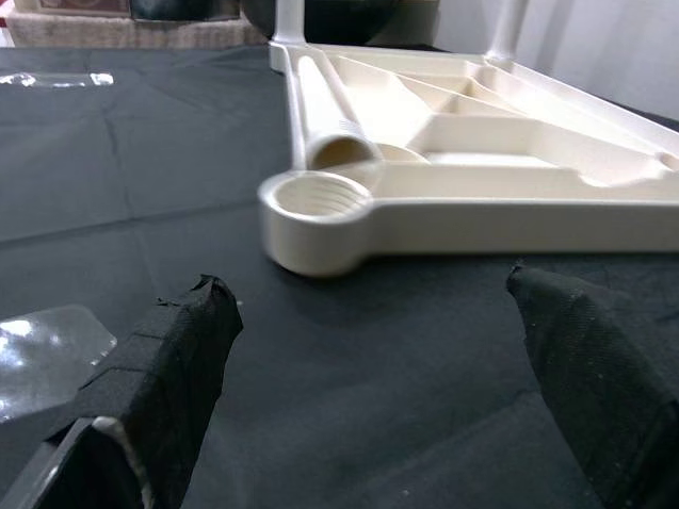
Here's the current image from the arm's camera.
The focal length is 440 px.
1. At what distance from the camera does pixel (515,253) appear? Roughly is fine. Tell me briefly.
The camera's distance to pixel (515,253) comes out to 0.25 meters.
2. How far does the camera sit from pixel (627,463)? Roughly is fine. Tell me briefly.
From the lens, pixel (627,463) is about 0.07 meters away.
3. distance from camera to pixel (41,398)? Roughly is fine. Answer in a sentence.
From where the picture was taken, pixel (41,398) is about 0.15 meters away.
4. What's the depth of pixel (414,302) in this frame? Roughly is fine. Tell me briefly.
The camera is separated from pixel (414,302) by 0.21 meters.
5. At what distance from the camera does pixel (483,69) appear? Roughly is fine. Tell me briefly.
The distance between the lens and pixel (483,69) is 0.59 meters.
